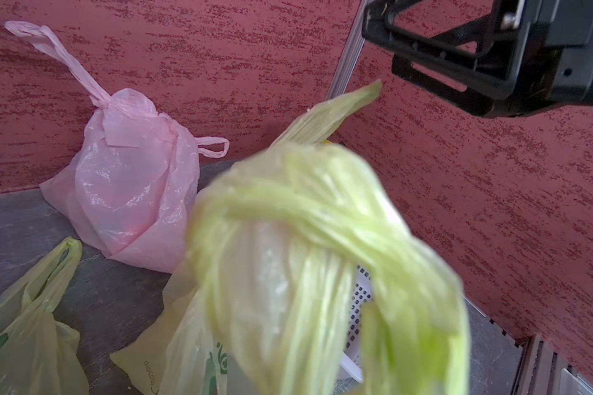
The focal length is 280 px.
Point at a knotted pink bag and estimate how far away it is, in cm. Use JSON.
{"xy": [123, 190], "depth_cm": 37.0}
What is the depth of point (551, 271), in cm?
57.8
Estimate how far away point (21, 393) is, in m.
0.26
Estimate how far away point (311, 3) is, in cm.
59.5
